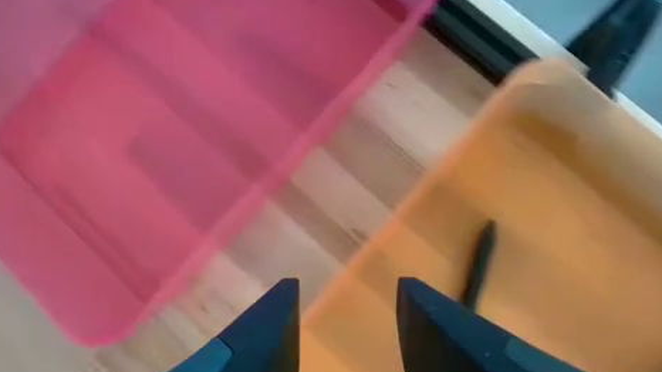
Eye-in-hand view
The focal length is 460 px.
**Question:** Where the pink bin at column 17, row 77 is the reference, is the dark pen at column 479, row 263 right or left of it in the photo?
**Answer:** right

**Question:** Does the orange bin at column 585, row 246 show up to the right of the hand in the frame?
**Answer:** Yes.

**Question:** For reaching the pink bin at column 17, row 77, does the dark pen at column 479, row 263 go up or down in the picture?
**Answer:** up

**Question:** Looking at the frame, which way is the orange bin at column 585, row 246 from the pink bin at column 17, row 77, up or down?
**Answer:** down

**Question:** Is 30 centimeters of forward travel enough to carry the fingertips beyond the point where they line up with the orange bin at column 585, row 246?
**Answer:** Yes.

